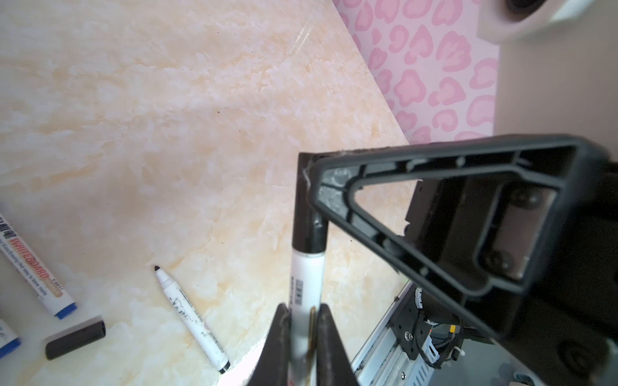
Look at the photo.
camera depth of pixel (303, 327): 3.2 inches
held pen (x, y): (306, 280)
